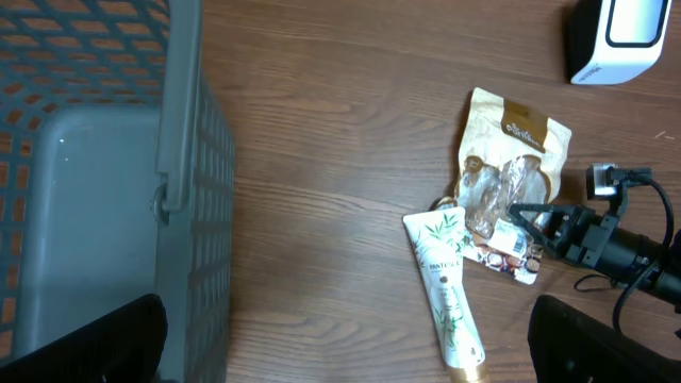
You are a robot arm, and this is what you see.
Operator: What camera-frame translation would place the basket seen at (117,145) exactly where the tube seen at (441,237) is (left/right, up/down, forward/back)?
A: right 41 centimetres; down 12 centimetres; back 1 centimetre
B: left 41 centimetres; up 12 centimetres; back 1 centimetre
C: left 41 centimetres; down 12 centimetres; back 1 centimetre
D: right 41 centimetres; up 12 centimetres; back 1 centimetre
Robot: A
Operator: Which side of the image would the basket seen at (117,145) move toward on its way to the white barcode label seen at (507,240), the left or the right?
A: left
B: right
Robot: B
Operator: Does the width of the white barcode label fall short of 3 centimetres?
A: No
B: Yes
Robot: A
Operator: Looking from the white barcode label in the image, is the basket seen at (117,145) up or down?
A: up
B: down
Robot: A
